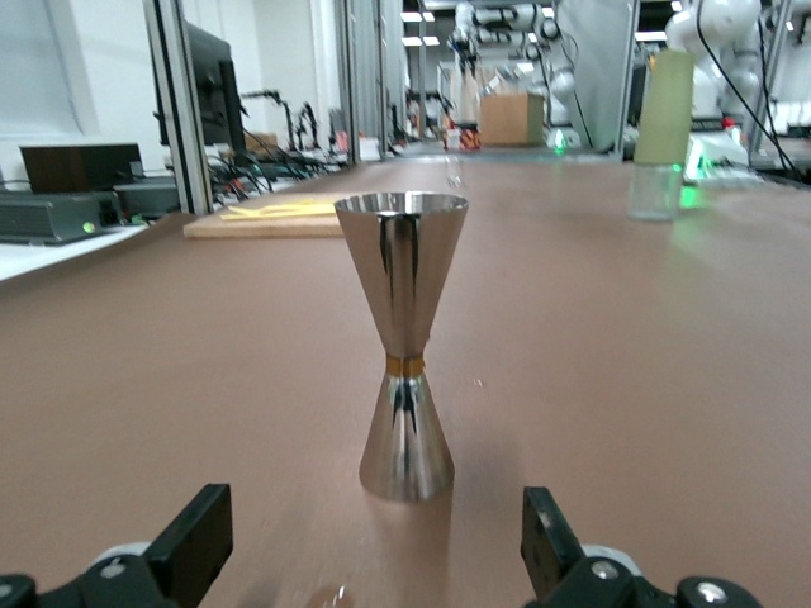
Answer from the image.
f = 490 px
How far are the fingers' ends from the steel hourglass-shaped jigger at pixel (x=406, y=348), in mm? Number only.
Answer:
52
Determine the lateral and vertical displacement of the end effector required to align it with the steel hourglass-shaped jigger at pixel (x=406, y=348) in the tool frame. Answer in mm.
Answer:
9 right, 46 up
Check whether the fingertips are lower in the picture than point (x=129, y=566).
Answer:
no
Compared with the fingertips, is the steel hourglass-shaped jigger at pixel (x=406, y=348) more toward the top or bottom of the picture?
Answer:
top
